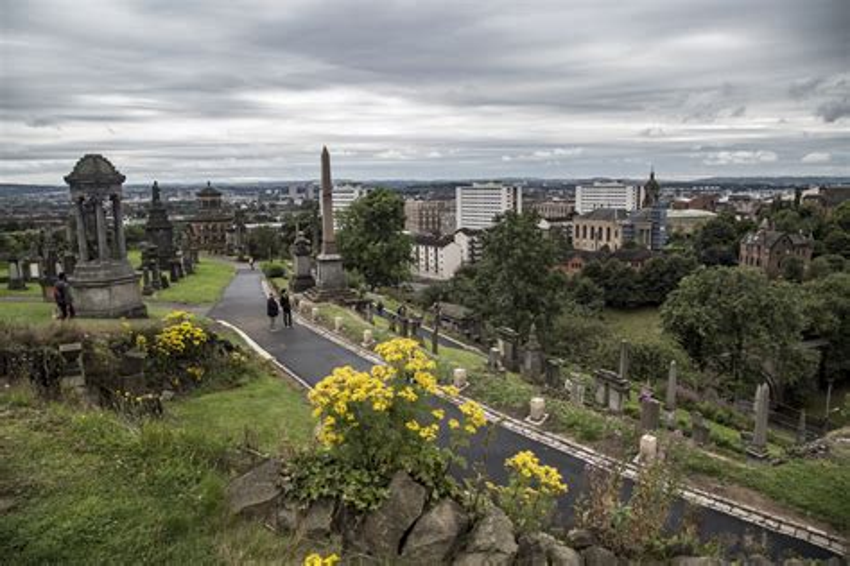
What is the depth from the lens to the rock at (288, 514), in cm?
606.2
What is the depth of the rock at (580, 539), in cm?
645.3
